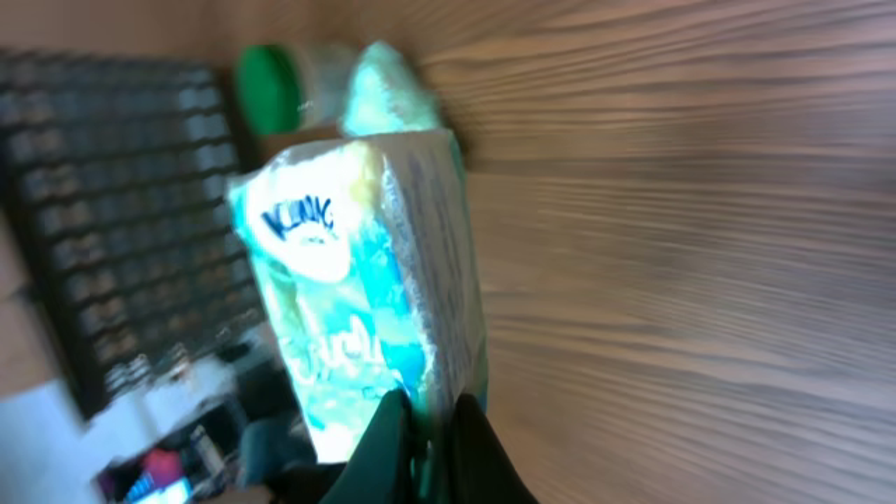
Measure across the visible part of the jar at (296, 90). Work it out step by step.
Actual span: about 5.9 cm
Opposite edges: (296, 46), (296, 129)
Span in the image = 129 - 46 = 83 px
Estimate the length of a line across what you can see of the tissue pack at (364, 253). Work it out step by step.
Actual span: about 4.8 cm
Opposite edges: (333, 141), (403, 389)
Span in the image = sqrt((403 - 333)^2 + (389 - 141)^2) = 258 px
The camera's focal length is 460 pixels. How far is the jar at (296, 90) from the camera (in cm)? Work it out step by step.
Depth = focal length * actual span / span in the image = 460 * 5.9 / 83 = 32.7 cm
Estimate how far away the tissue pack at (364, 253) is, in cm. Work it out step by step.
Depth = focal length * actual span / span in the image = 460 * 4.8 / 258 = 8.6 cm
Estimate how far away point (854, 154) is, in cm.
16.5
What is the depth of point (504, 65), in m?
0.270
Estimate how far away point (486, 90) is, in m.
0.285
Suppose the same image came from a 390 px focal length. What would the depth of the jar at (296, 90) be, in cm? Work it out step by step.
Depth = focal length * actual span / span in the image = 390 * 5.9 / 83 = 27.7 cm
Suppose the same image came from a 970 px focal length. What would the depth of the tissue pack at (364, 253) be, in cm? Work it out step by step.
Depth = focal length * actual span / span in the image = 970 * 4.8 / 258 = 18.0 cm
